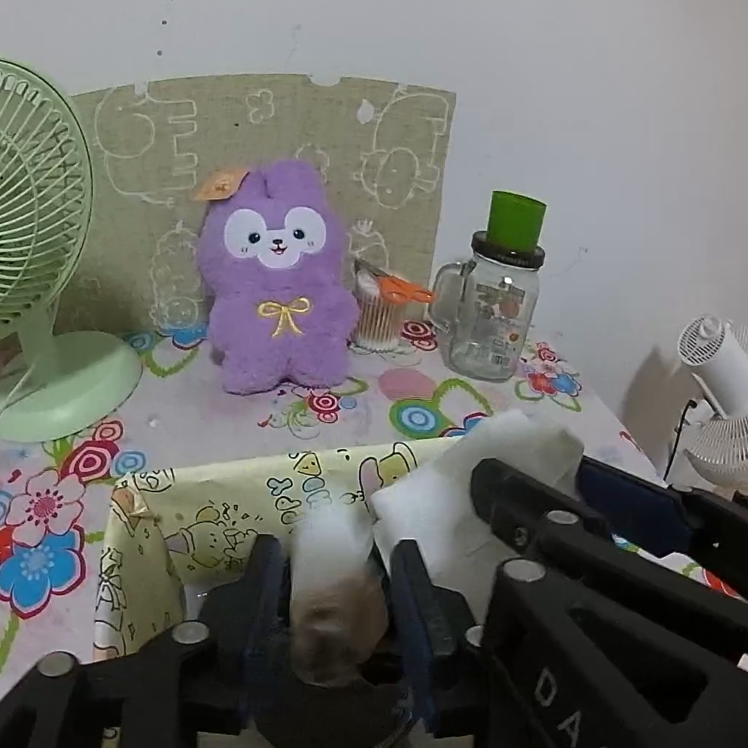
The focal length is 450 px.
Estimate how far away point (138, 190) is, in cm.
38.9
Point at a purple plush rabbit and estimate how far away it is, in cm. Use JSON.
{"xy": [271, 252], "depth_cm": 36.5}
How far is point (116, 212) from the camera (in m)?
0.398
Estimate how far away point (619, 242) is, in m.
0.506
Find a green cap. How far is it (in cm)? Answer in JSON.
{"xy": [515, 215], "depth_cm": 34.7}
